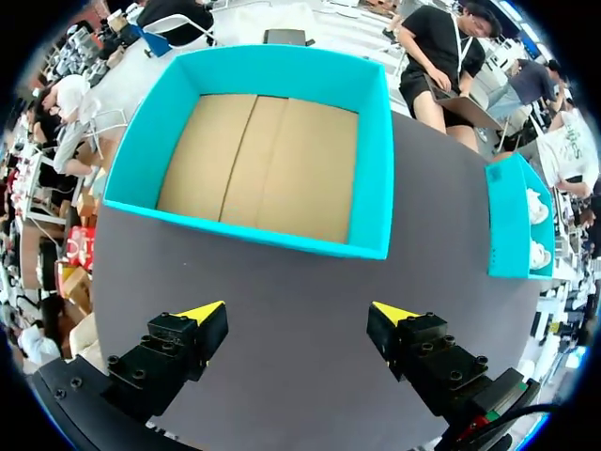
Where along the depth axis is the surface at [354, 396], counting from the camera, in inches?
Estimated at 11.4 inches.
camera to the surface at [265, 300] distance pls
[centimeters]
It's 30.7 centimeters away.
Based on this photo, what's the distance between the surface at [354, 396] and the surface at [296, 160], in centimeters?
Looks like 47.6 centimeters.
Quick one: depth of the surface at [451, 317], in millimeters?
Approximately 312 millimeters.
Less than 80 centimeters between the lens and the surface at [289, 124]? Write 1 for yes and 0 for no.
1
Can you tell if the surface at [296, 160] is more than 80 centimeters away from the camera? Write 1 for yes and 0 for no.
0
